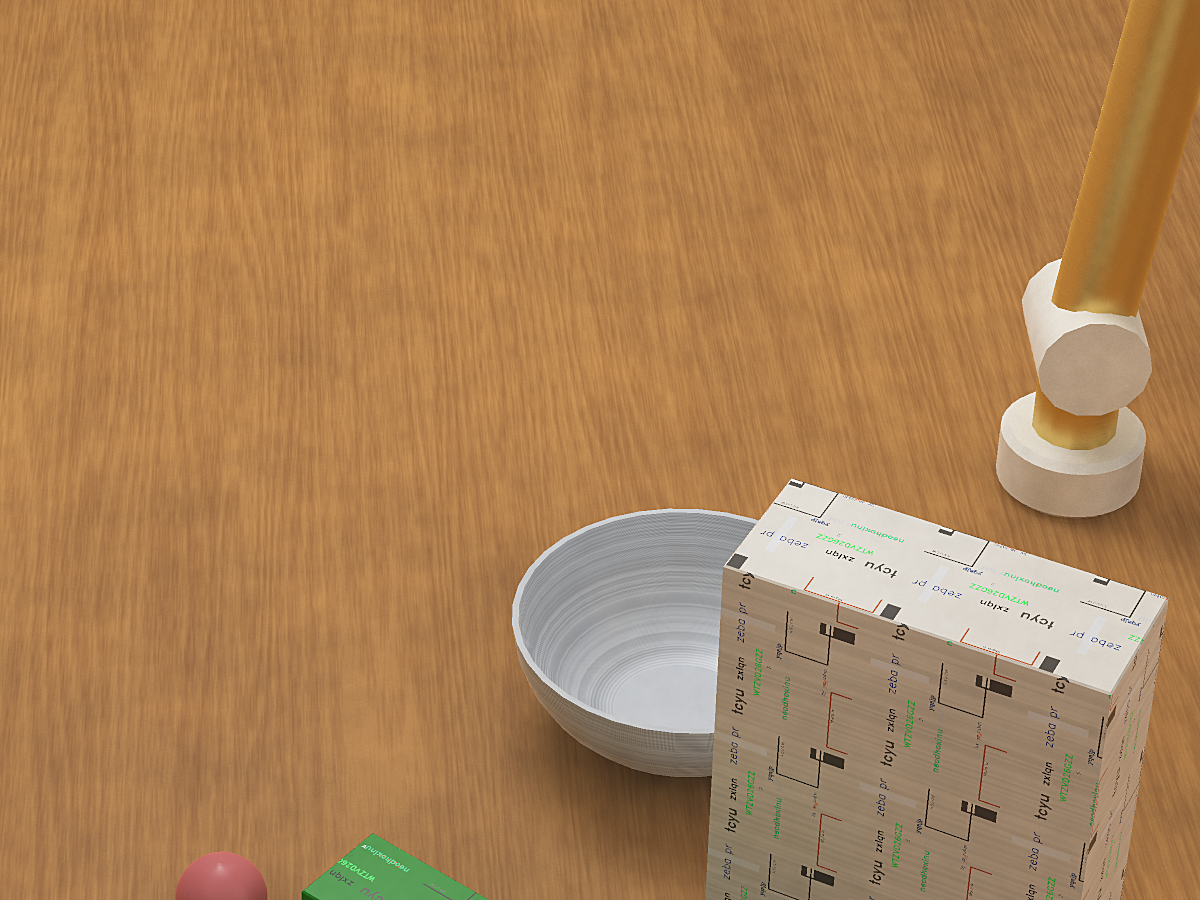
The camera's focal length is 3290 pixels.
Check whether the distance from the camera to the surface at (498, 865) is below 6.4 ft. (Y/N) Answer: Y
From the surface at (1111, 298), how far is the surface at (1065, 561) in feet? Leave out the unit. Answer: 0.5
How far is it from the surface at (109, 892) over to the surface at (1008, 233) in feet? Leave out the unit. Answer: 2.3
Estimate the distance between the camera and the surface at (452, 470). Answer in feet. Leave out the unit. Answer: 5.6
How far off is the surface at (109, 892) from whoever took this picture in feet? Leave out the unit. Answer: 4.8
